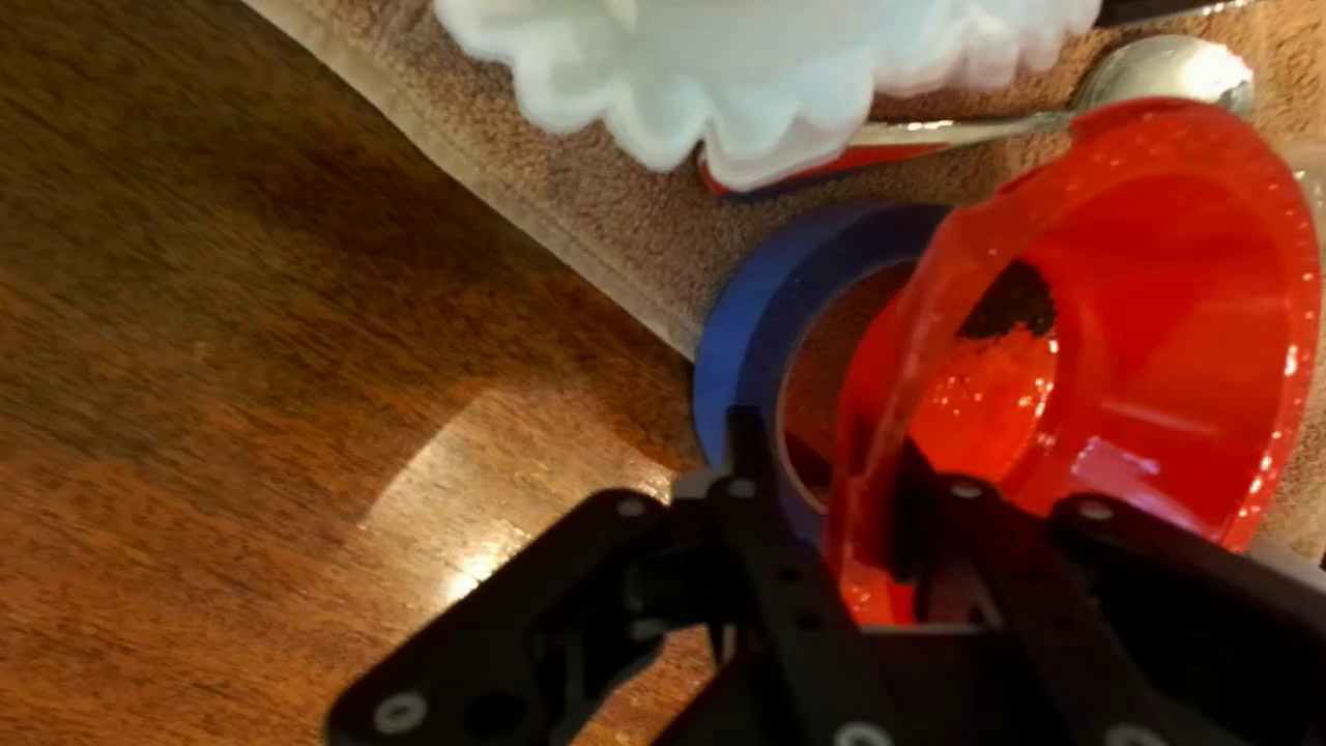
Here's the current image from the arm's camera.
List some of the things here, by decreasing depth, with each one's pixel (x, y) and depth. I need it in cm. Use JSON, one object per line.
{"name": "metal spoon", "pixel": [1182, 66], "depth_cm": 24.0}
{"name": "brown towel", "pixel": [663, 248], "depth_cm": 20.3}
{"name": "blue ring", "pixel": [751, 338], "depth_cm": 19.6}
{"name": "white scalloped bowl", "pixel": [771, 89], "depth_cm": 14.9}

